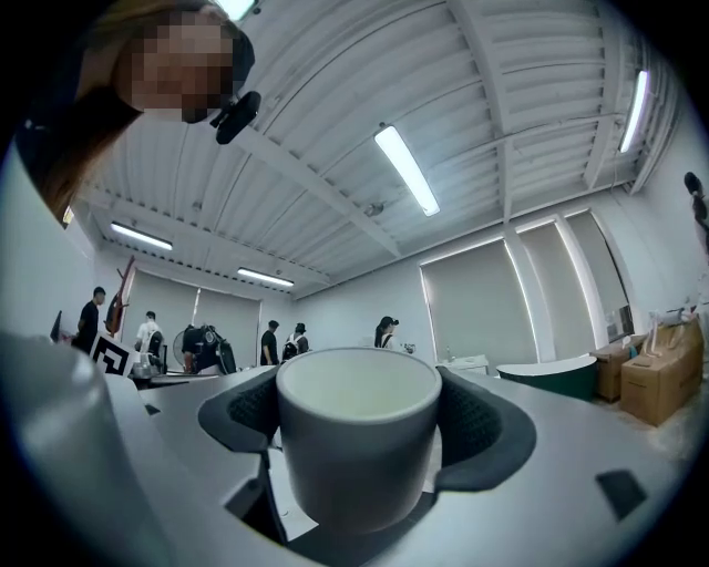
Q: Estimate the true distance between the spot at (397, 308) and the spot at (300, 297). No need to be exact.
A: roughly 3.6 metres
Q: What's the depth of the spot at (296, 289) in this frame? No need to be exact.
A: roughly 6.0 metres
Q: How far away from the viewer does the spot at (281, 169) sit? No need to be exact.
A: roughly 1.5 metres
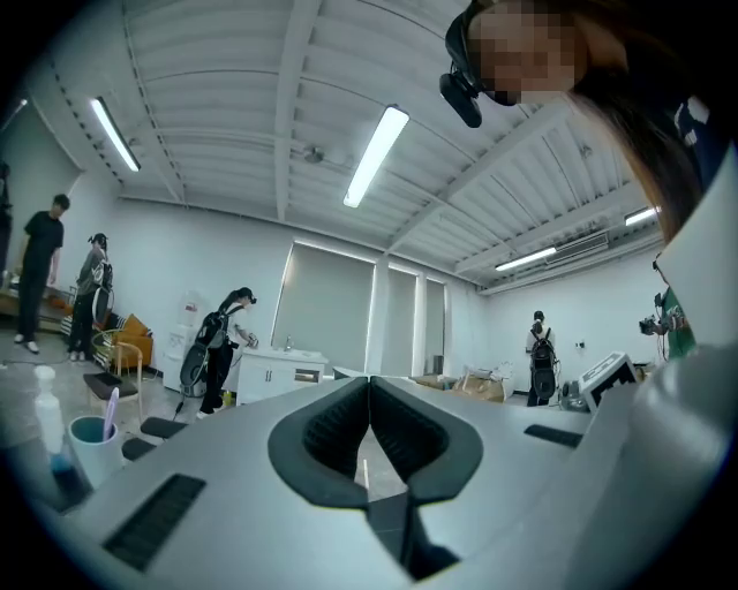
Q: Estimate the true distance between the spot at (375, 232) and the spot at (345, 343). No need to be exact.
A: roughly 2.4 metres
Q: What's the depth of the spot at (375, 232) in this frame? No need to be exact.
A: roughly 3.5 metres
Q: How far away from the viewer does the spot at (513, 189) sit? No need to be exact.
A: roughly 1.9 metres
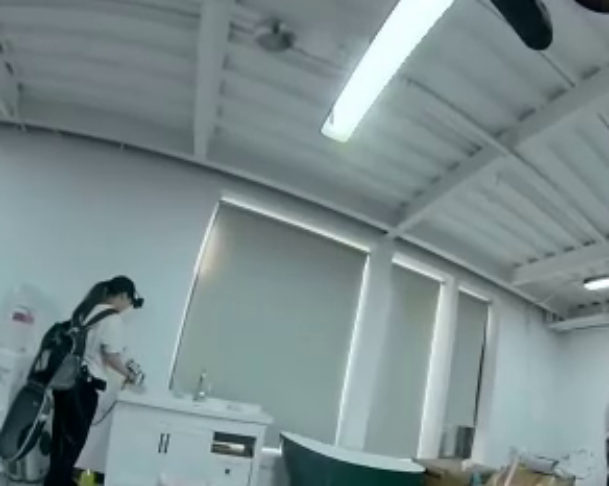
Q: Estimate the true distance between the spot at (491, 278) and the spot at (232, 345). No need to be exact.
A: roughly 3.5 metres
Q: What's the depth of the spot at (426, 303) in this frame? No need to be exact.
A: roughly 3.9 metres
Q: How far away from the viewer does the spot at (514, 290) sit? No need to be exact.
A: roughly 4.0 metres
